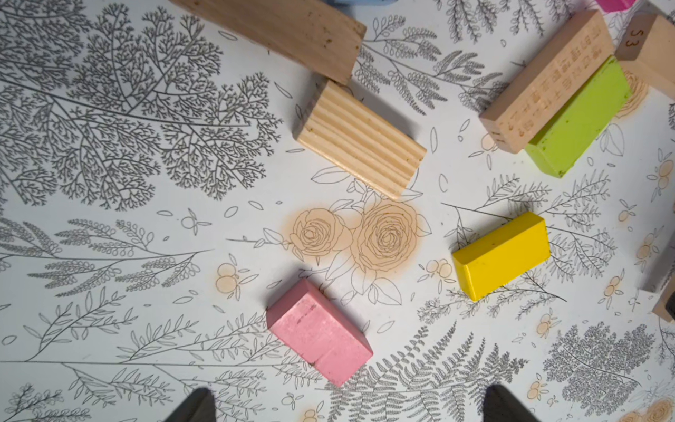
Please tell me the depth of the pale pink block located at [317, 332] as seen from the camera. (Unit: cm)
19.3 centimeters
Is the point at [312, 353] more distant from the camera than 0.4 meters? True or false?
False
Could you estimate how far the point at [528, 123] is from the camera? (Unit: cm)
18.6 centimeters
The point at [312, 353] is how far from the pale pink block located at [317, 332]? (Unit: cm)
1.2 centimeters
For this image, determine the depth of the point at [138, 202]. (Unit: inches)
6.4 inches
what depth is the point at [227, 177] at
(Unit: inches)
6.7 inches
